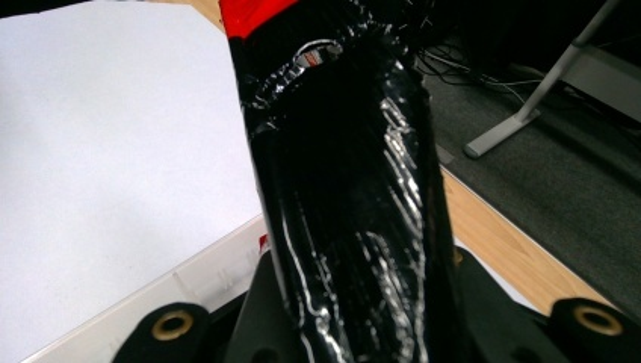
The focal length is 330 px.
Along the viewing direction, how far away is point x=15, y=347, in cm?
about 21.1 centimetres

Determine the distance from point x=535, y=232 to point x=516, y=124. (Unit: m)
about 0.533 metres

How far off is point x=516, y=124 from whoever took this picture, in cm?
about 143.5 centimetres

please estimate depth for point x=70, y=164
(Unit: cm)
about 29.9 centimetres

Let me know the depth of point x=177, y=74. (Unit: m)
about 0.392 metres

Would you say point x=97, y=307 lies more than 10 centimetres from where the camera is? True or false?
true

